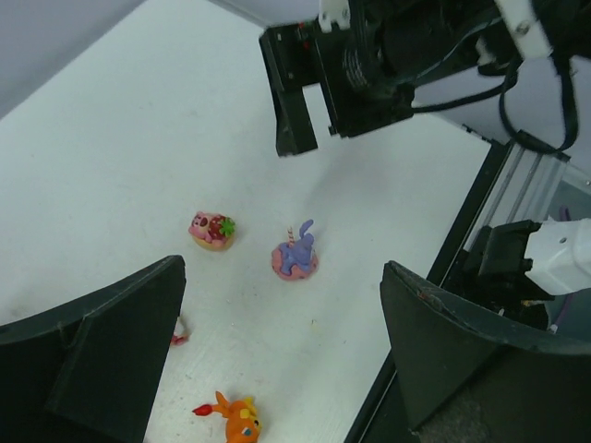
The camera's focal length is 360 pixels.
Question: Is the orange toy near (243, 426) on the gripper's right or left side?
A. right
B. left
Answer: B

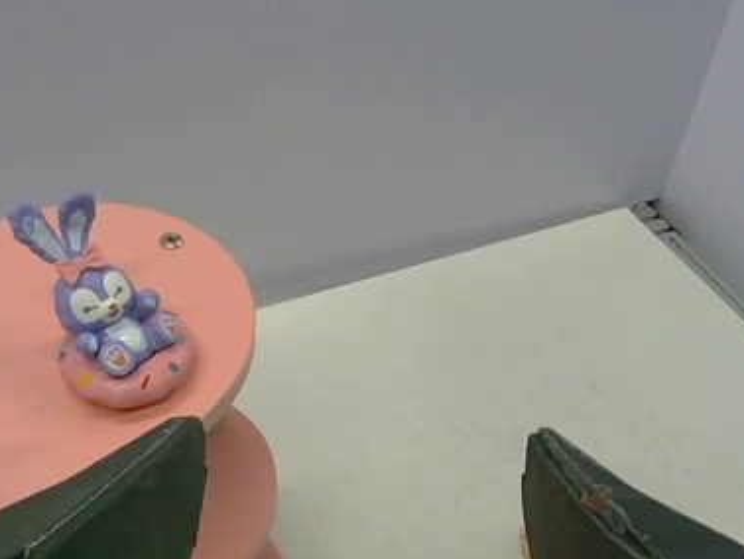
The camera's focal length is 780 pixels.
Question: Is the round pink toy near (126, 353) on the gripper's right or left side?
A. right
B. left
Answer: B

